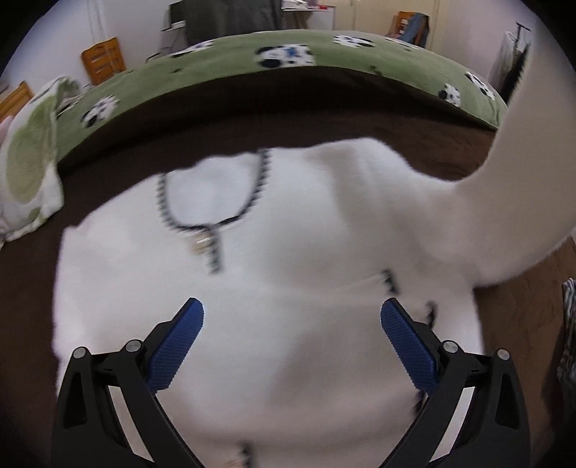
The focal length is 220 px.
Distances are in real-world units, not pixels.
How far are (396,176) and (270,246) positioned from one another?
0.522 feet

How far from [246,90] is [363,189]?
0.865ft

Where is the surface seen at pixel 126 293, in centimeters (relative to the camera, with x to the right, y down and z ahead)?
(-17.0, 5.6, 18.1)

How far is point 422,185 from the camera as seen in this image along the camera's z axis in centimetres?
24.3

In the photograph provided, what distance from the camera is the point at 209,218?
230mm

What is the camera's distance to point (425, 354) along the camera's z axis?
6.3 centimetres

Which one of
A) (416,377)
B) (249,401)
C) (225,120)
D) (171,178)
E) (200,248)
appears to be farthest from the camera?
(225,120)

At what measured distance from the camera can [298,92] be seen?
327 mm

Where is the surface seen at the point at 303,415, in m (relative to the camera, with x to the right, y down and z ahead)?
(0.011, 0.135, 0.131)

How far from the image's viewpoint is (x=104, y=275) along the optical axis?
18.9 centimetres

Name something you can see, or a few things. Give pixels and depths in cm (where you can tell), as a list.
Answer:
- fluffy white cardigan (310,230): 21.9 cm
- brown blanket (252,108): 34.7 cm
- grey striped garment (569,342)
- pillow (32,158)

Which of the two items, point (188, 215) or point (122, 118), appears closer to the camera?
point (188, 215)

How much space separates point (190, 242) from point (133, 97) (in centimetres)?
33.3

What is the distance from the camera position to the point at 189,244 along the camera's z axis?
212mm

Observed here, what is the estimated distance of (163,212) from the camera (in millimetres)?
235

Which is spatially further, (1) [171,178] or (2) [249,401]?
(1) [171,178]

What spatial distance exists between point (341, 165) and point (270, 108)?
21.5 cm

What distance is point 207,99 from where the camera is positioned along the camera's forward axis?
30.8cm
